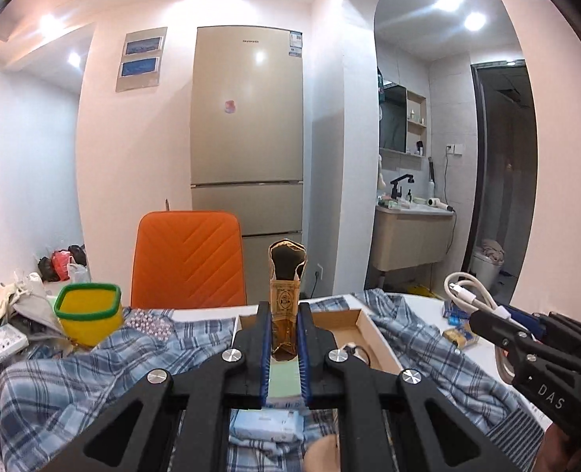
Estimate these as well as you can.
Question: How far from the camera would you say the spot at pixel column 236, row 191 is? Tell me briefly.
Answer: About 1037 mm from the camera.

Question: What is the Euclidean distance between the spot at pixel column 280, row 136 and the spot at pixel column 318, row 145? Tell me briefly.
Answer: About 530 mm apart.

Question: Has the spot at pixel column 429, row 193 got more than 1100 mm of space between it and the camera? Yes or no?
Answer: yes

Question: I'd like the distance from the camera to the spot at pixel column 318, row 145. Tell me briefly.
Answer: 1489 mm from the camera.

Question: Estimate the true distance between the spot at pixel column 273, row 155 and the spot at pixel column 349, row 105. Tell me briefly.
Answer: ~539 mm

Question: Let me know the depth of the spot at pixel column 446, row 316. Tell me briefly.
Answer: Approximately 464 mm.

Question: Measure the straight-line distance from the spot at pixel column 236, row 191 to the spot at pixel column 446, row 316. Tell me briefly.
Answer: About 920 mm apart.

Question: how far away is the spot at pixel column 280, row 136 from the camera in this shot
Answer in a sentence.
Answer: The depth is 1030 mm.

